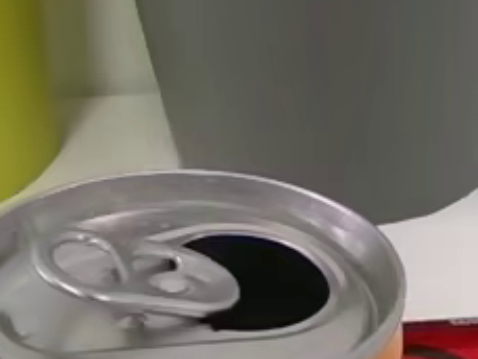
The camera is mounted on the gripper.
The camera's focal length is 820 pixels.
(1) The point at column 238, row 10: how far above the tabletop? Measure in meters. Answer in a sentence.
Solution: Its height is 0.098 m.
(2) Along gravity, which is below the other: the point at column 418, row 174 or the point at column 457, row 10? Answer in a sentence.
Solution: The point at column 418, row 174 is lower.
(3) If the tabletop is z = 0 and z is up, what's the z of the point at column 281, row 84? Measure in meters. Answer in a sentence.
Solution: Its height is 0.067 m.
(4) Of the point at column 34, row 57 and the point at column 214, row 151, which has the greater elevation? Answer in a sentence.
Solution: It's the point at column 34, row 57.
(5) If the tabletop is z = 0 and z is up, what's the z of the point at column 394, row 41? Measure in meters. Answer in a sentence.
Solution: It's 0.080 m up.
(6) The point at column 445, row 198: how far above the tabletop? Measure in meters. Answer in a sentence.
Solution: Its height is 0.000 m.
